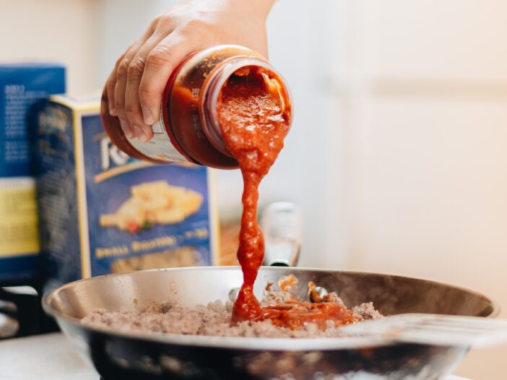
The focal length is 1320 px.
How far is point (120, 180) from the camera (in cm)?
124.0
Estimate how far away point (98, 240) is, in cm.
122.0
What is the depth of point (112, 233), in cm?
123.2
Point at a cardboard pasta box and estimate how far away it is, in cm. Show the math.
Pixel: (115, 201)
Endpoints: (36, 149), (215, 264)
Size in the image = √((215 - 36)² + (264 - 149)²) = 213 px
Actual size ≈ 20.1 cm
Distance from the camera = focal length × actual size / size in the image = 1320 × 20.1 / 213 = 124.6 cm
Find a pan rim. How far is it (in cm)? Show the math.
Pixel: (226, 339)
Endpoints: (45, 310), (496, 313)
Size in the image = √((496 - 45)² + (313 - 310)²) = 451 px
Actual size ≈ 28.1 cm
Distance from the camera = focal length × actual size / size in the image = 1320 × 28.1 / 451 = 82.2 cm
